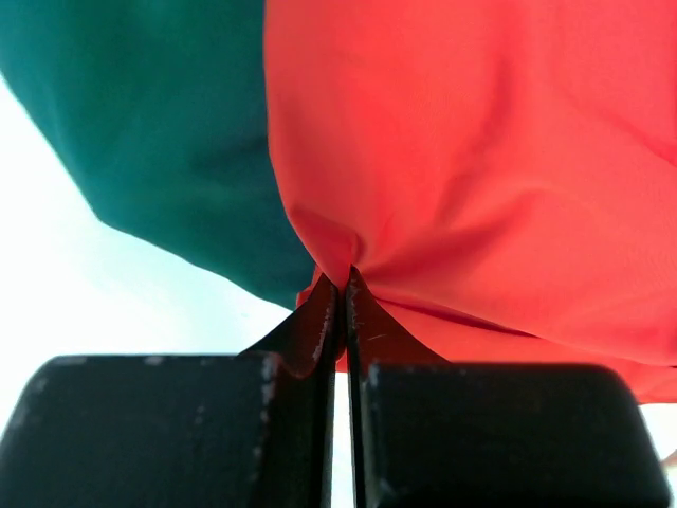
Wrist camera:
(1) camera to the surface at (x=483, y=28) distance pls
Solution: 5.9in
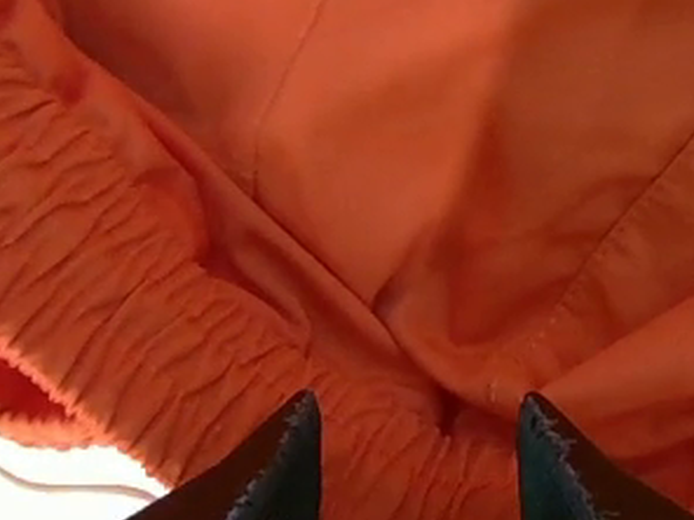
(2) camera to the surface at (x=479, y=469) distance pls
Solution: 6.7in
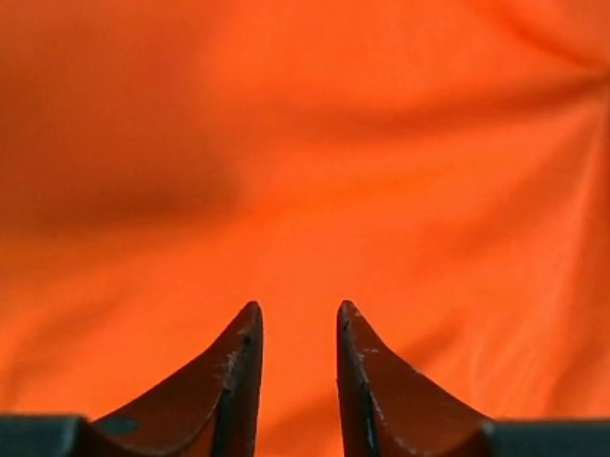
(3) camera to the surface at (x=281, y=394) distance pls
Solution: 8.1in
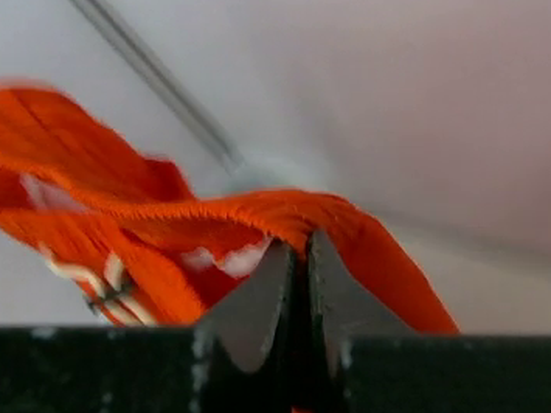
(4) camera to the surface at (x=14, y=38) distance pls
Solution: 30.4in
